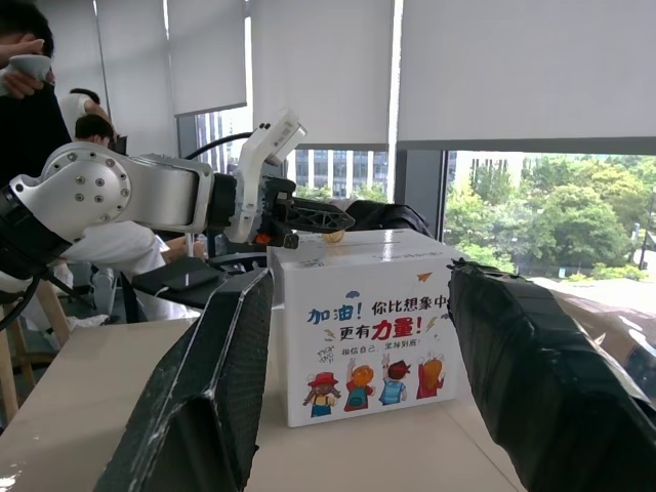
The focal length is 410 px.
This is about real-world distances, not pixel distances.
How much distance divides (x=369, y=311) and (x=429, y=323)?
6.4cm

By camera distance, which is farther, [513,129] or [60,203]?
[513,129]

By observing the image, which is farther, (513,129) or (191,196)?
(513,129)

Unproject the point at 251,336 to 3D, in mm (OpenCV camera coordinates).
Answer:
(-13, 17, 76)

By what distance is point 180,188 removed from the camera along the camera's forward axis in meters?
0.317

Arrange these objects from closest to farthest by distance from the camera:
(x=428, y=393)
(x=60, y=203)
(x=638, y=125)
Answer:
(x=60, y=203) < (x=428, y=393) < (x=638, y=125)

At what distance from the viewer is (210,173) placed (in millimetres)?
336

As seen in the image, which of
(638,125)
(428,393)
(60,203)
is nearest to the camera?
(60,203)

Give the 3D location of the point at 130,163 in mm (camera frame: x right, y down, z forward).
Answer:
(-139, -61, 294)

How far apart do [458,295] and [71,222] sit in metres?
0.284

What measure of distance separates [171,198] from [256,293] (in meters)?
0.256

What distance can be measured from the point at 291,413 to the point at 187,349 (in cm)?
30.7

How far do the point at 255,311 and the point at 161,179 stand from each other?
257mm

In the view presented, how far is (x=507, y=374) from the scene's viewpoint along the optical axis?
7.0 centimetres

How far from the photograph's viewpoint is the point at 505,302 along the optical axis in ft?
0.241

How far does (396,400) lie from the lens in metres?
0.372

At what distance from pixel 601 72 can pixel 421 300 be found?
78.8 cm

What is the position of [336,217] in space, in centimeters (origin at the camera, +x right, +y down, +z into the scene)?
(1.3, -2.8, 38.2)

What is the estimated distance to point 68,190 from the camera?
276mm

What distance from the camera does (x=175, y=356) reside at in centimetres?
6.7

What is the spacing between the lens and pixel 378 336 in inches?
13.94

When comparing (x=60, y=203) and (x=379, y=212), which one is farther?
(x=379, y=212)

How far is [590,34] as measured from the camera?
0.835m
